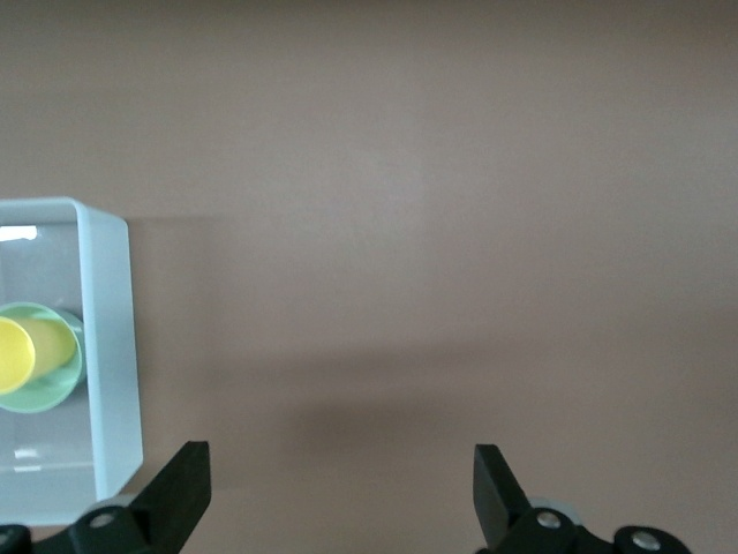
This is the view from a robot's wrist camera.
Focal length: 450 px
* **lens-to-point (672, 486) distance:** 47.9 centimetres.
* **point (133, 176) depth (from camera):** 44.8 centimetres.
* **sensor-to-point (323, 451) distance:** 47.5 centimetres.
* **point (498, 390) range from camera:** 46.7 centimetres.
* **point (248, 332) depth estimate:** 45.9 centimetres.
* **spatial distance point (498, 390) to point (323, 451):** 19.6 centimetres.
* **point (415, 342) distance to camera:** 46.3 centimetres.
